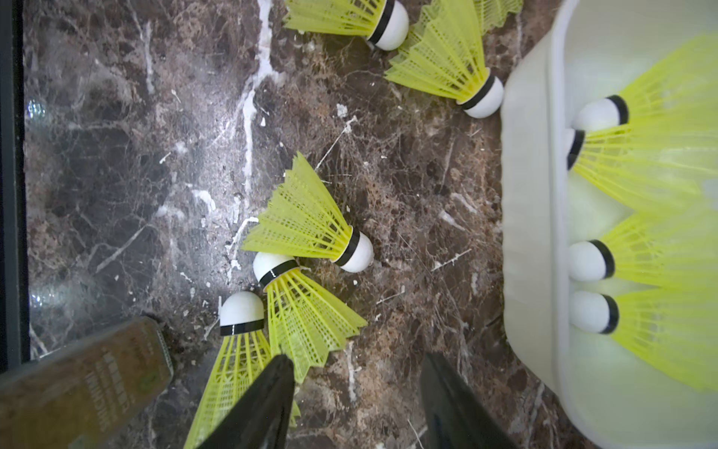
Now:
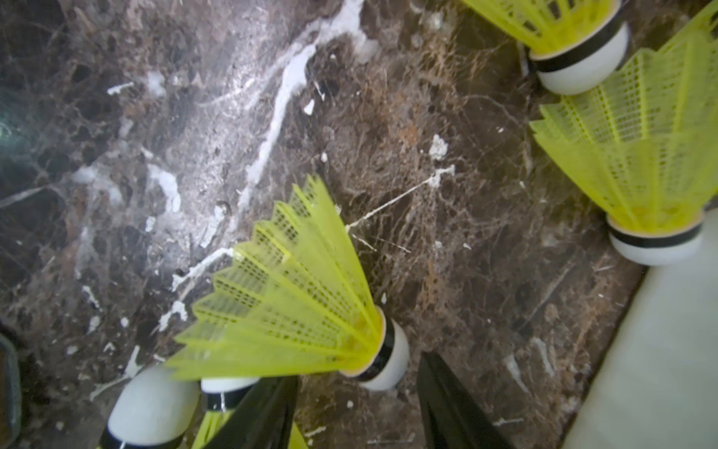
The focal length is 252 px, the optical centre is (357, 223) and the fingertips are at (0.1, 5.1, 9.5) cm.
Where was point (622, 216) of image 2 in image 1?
[463, 94]
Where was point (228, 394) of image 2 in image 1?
[274, 269]
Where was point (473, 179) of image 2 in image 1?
[369, 118]
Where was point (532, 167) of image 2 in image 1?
[401, 95]
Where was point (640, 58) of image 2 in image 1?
[426, 8]
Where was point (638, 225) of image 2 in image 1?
[471, 93]
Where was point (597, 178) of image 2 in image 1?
[438, 82]
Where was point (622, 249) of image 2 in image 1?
[471, 113]
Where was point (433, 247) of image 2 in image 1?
[364, 166]
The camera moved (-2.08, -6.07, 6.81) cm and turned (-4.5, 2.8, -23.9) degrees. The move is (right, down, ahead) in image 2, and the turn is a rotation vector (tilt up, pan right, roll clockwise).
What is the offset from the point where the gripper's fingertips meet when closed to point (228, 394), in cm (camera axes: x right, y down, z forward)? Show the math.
Match in image 1: (274, 269)
Lens distortion: small
Without the rotation = (274, 269) rotated by (4.5, -2.8, 23.9) degrees = (253, 210)
Parallax in y = 210 - 394 = -184 px
Pixels from centre = 210 - 223 = -13 px
Depth = (focal length * move down - pixels from centre * move ahead) / parallax = (252 * (-6.07) - (-13) * 6.81) / (-184) = (-1529.64 - (-88.53)) / (-184) = -1441.11 / (-184) = 7.8 cm
Right of the camera: about -4.0 cm
Down from the camera: about 5.0 cm
From the fingertips = (right, down, depth) - fingertips = (-4.0, 5.0, 7.8) - (0.1, 5.1, 9.5) = (-4.1, -0.1, -1.7) cm
Between the fingers? maybe
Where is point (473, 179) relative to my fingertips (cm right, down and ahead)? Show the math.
Match in image 1: (369, 118)
Lens distortion: small, but non-square pixels can throw off triangulation
Depth: about 11.4 cm
Right of the camera: about 5.2 cm
Down from the camera: about -1.8 cm
From the fingertips = (right, down, depth) - fingertips = (5.2, -1.8, 11.4) - (0.1, 5.1, 9.5) = (5.1, -6.9, 1.9) cm
Between the fingers? no
